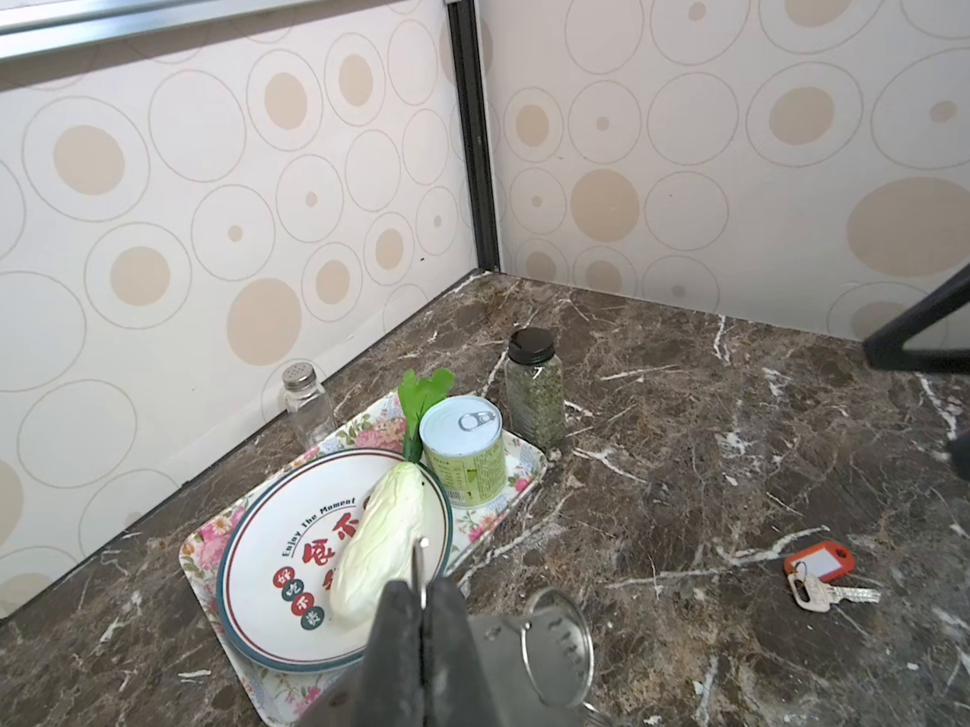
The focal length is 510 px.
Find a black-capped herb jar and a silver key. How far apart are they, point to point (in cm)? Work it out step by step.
Black-capped herb jar: at (531, 369), depth ~ 46.8 cm
Silver key: at (815, 595), depth ~ 34.4 cm
Difference in the image plane ~ 21.0 cm
Depth difference = 46.8 - 34.4 = 12.4 cm
Total distance = sqrt(difference in the image plane**2 + depth difference**2) = sqrt(21.0**2 + 12.4**2) = 24.4 cm
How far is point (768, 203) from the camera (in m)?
0.615
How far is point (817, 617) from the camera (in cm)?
33.6
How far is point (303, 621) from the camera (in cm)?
38.8
